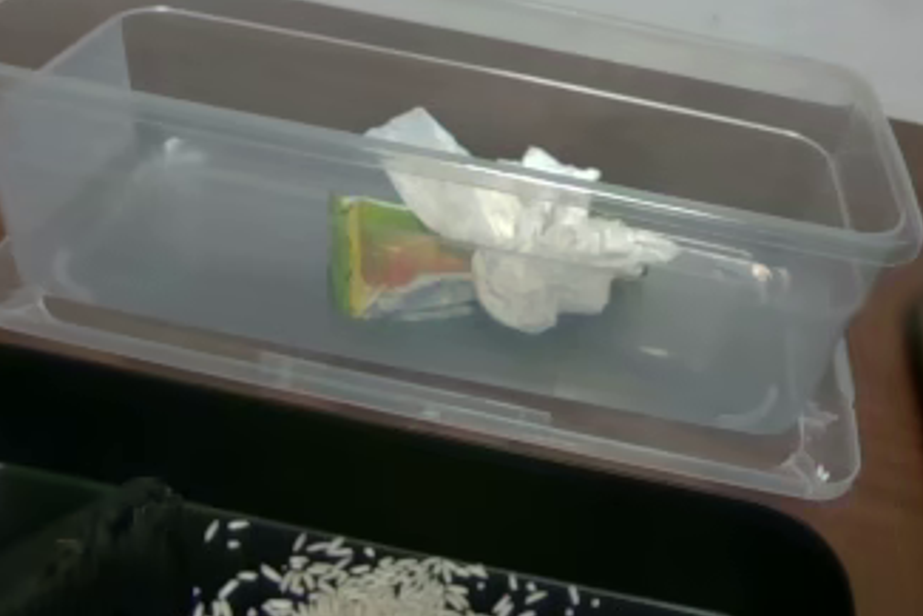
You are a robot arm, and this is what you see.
Ignoring left-right and up-down, how far ahead of the fingers along the gripper's axis is the tissue? Report lengths in meters.
0.190 metres
Please report the left/right offset of the tissue from the gripper. Report lengths in meters.
0.009 metres left
